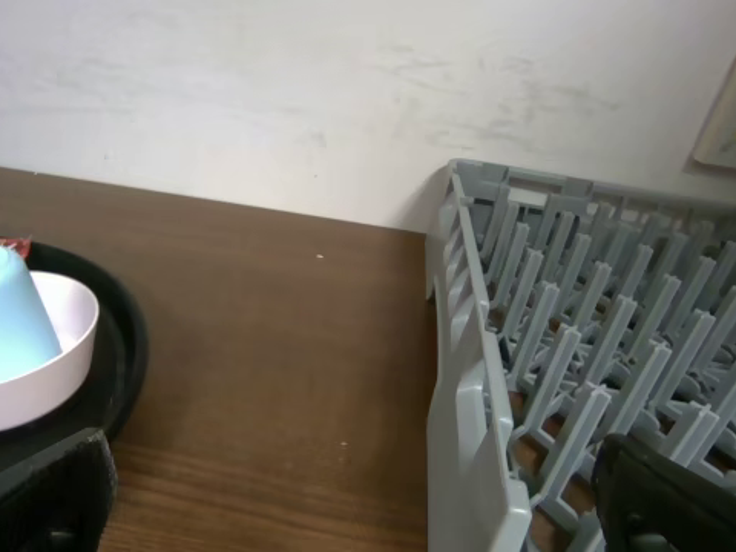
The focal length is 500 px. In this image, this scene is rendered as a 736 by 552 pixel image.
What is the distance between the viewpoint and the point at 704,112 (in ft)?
1.770

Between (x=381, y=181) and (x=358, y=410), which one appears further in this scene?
(x=381, y=181)

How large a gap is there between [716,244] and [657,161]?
4.32 inches

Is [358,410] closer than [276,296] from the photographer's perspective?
Yes

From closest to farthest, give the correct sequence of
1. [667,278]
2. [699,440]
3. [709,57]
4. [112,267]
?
1. [699,440]
2. [667,278]
3. [112,267]
4. [709,57]

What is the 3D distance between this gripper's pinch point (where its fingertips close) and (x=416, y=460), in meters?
0.238

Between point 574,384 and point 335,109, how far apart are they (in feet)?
1.239

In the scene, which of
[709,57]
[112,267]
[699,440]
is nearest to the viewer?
[699,440]

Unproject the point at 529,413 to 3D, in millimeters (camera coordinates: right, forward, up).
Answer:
(107, 334, -91)

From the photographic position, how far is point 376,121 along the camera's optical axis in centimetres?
56.4

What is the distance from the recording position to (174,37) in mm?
533

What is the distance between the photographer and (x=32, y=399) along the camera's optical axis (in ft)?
0.915

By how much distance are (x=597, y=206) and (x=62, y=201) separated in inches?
23.92

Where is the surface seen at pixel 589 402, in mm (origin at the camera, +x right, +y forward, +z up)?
(110, 252, -63)

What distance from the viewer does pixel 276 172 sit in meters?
0.597

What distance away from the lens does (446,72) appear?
0.536 metres

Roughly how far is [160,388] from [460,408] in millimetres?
202

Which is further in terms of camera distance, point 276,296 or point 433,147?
point 433,147

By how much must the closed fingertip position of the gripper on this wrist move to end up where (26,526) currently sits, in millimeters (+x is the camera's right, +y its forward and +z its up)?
(-45, -26, -2)

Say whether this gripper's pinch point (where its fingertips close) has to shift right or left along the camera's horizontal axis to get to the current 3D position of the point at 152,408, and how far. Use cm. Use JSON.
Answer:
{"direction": "left", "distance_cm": 13.6}

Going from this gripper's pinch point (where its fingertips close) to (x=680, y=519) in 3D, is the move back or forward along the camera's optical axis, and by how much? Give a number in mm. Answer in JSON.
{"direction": "back", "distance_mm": 22}

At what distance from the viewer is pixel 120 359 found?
1.089 ft

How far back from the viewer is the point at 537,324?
1.164 feet

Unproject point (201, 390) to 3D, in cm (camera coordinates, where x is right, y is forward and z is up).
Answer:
(-11.5, 33.8, -7.9)

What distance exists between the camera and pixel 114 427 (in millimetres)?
274

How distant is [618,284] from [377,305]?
10.18 inches

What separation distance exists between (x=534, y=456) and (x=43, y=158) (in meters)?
0.643
